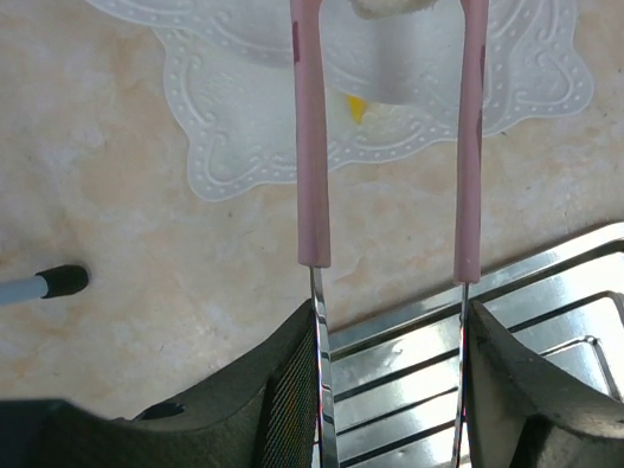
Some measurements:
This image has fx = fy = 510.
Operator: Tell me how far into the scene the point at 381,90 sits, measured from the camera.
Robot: 19.4cm.
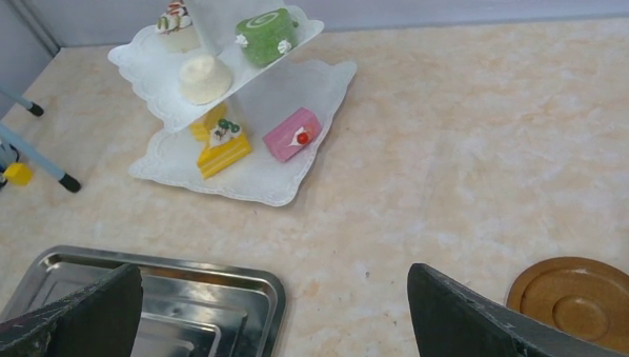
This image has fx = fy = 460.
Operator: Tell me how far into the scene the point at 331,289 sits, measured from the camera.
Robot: 44.7cm.
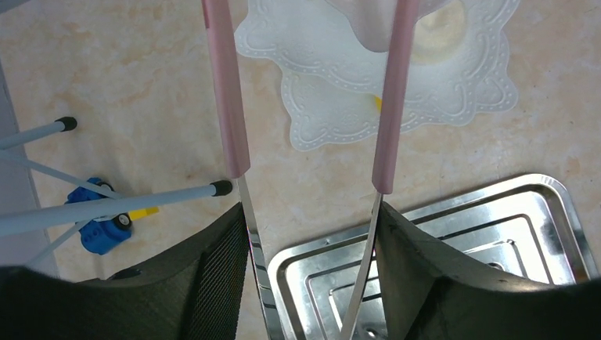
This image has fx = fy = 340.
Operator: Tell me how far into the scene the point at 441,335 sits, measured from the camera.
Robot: 7.2cm.
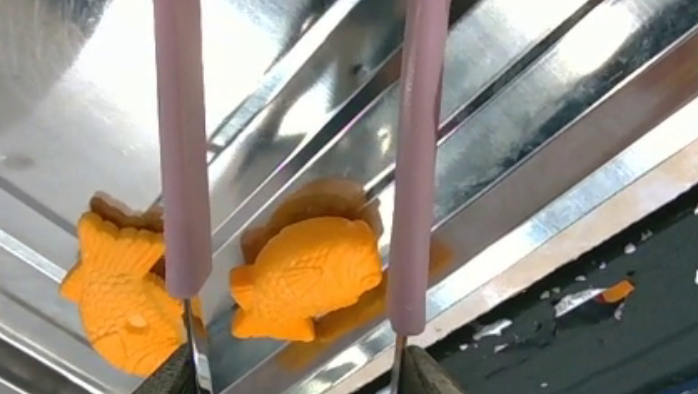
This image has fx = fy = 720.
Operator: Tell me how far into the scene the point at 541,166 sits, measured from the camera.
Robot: 20.7cm.
